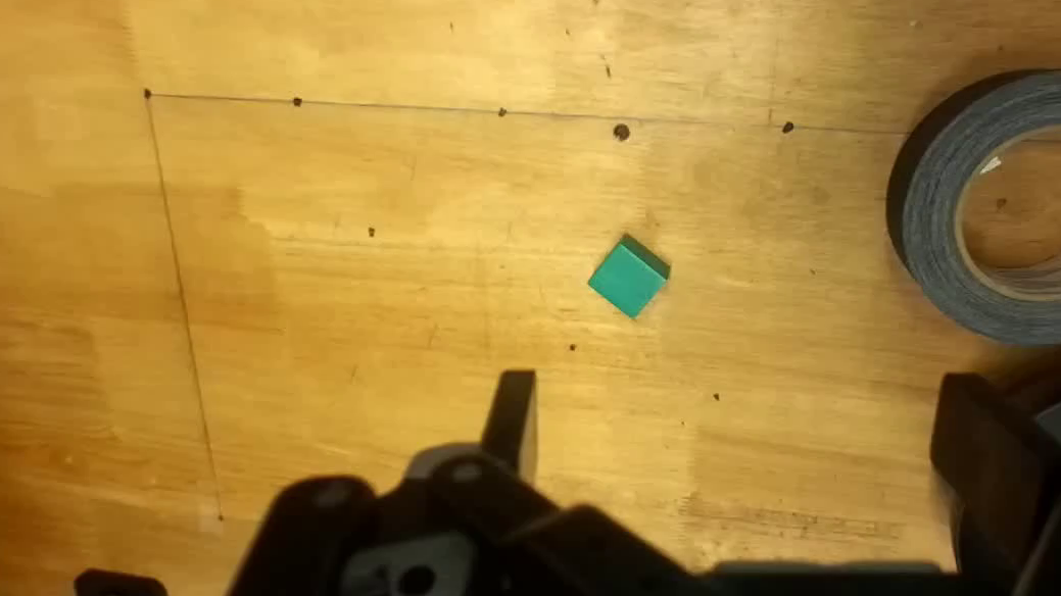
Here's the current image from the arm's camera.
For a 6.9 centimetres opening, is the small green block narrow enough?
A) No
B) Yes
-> B
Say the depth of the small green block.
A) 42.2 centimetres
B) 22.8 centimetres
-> A
